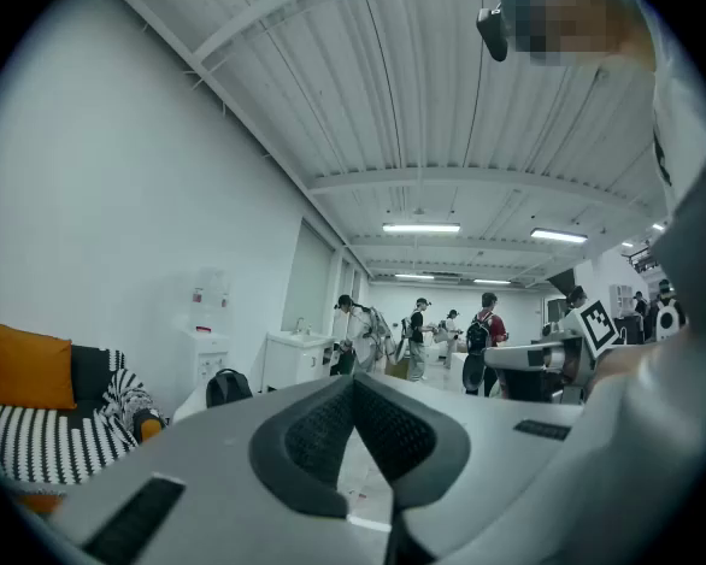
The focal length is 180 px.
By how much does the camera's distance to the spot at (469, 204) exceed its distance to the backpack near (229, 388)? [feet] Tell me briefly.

4.3 feet farther.

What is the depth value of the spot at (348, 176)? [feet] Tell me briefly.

6.8 feet, roughly.

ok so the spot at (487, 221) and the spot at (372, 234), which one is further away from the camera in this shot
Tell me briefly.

The spot at (372, 234) is farther.

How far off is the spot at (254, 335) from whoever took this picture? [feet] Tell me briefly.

Close to 5.8 feet.

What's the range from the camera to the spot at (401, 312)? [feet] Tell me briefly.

Roughly 17.1 feet from the viewpoint.

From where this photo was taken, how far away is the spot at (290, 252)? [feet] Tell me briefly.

Estimated at 7.6 feet.

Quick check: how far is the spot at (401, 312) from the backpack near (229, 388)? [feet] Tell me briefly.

Looks like 15.8 feet.

